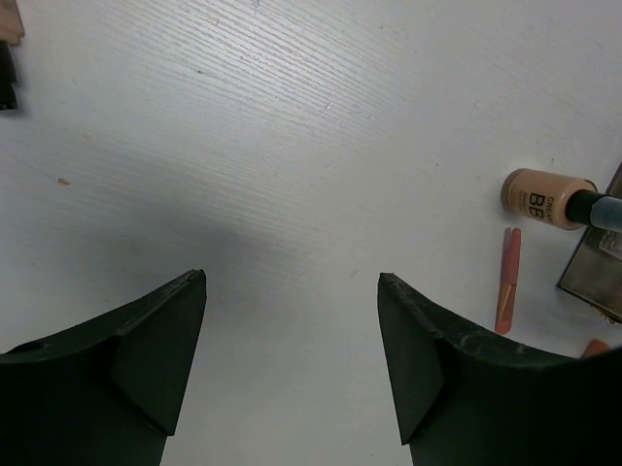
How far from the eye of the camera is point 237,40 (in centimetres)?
22.1

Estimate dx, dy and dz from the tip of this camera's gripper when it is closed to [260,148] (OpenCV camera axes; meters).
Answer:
(-0.022, -0.073, 0.094)

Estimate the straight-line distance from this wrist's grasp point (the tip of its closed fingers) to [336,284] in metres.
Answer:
0.145

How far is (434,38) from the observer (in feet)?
0.824

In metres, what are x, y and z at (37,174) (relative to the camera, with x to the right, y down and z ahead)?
(-0.152, -0.036, 0.216)

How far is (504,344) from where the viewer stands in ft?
0.260

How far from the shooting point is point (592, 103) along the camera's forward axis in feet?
0.983

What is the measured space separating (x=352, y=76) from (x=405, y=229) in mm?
118

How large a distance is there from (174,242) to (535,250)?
0.982 feet

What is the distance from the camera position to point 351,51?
240mm

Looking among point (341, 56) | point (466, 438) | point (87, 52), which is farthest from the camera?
point (341, 56)

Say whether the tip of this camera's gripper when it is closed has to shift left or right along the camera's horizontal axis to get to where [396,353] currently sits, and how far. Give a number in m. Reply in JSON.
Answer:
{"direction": "right", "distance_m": 0.034}

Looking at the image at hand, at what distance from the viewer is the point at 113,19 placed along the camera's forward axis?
0.664 ft

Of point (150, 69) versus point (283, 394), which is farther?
point (283, 394)

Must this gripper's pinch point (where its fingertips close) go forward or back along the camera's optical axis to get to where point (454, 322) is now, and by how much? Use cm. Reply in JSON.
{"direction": "back", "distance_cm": 5.7}

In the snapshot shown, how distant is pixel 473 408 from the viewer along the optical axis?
0.066 m

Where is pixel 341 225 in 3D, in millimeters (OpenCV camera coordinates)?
(27, -8, 276)

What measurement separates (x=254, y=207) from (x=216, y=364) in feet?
0.405

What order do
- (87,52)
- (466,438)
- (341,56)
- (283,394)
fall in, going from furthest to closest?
1. (283,394)
2. (341,56)
3. (87,52)
4. (466,438)

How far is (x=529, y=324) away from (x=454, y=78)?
0.242 meters

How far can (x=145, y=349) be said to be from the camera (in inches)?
3.72

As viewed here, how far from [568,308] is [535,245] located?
3.52 inches

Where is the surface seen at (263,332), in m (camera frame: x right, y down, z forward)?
(-0.030, 0.072, 0.287)

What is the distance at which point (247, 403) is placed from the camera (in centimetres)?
30.3

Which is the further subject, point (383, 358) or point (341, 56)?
point (383, 358)

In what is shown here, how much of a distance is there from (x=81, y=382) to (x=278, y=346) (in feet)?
0.769

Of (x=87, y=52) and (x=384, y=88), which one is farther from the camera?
(x=384, y=88)
